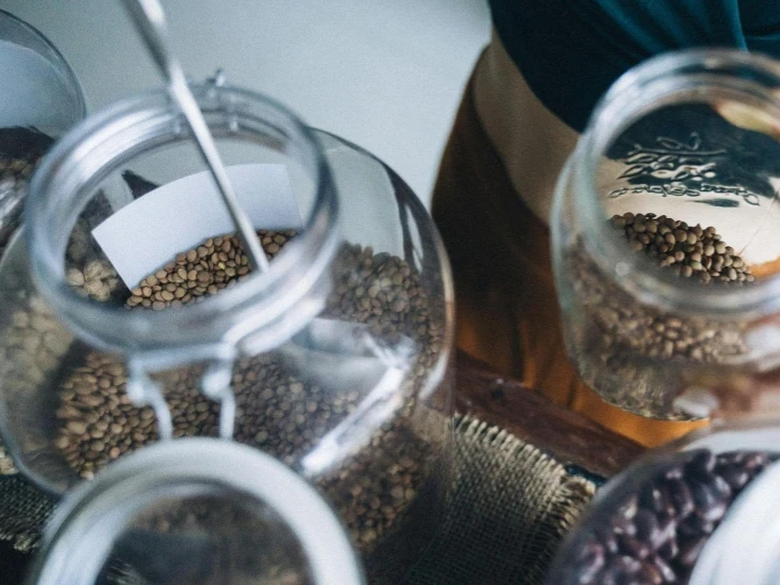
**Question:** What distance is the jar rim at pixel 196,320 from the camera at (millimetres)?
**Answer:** 410 mm

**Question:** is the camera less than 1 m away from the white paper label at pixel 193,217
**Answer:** yes

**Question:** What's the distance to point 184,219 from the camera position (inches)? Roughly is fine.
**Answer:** 21 in

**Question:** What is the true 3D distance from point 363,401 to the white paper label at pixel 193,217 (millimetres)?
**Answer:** 111 mm

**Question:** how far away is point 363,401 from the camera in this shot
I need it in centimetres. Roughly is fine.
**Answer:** 49 cm

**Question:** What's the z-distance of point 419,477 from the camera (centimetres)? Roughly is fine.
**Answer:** 53 cm

